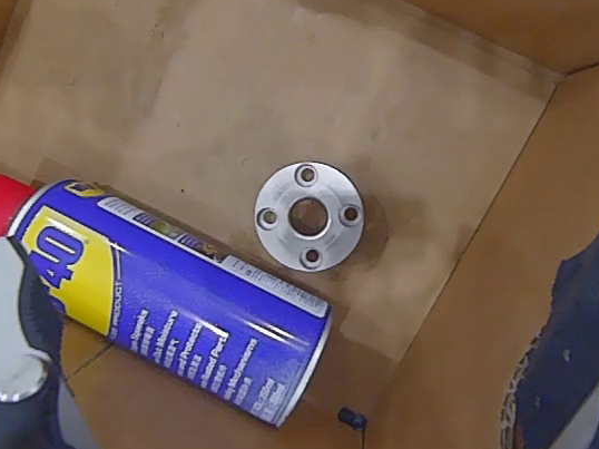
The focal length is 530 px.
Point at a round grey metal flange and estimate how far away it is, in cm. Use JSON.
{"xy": [306, 207], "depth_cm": 27.0}
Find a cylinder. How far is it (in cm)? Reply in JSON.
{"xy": [177, 301], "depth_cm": 23.9}
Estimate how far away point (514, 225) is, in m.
0.225
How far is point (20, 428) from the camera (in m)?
0.077
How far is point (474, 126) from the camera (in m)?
0.270
